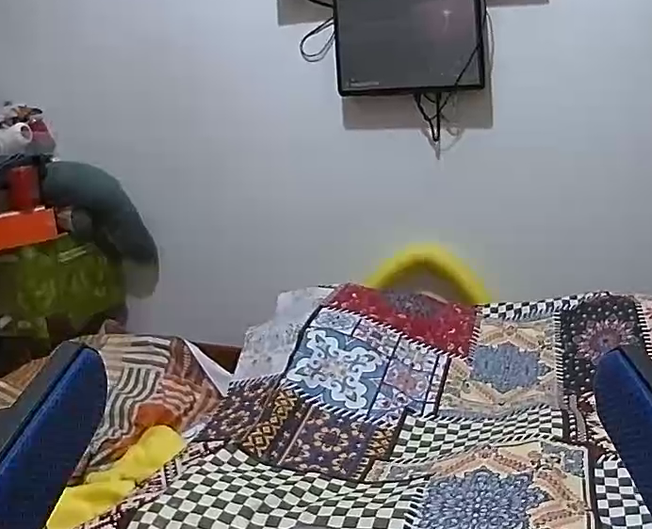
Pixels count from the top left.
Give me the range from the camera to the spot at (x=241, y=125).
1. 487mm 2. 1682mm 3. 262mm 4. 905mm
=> 2
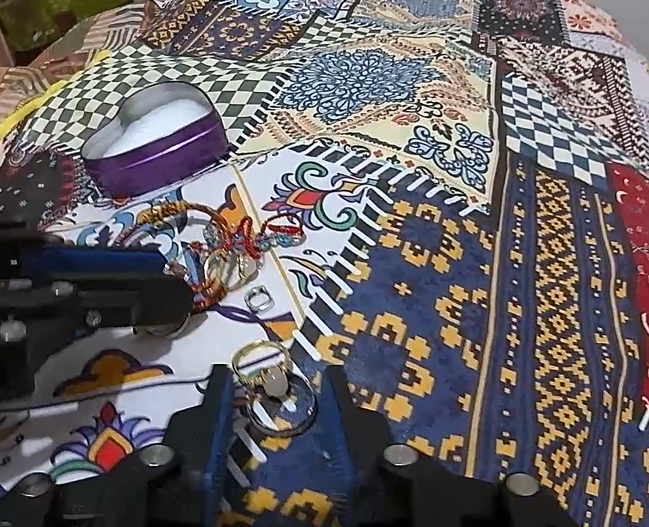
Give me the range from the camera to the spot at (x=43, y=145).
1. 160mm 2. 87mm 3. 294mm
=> 3
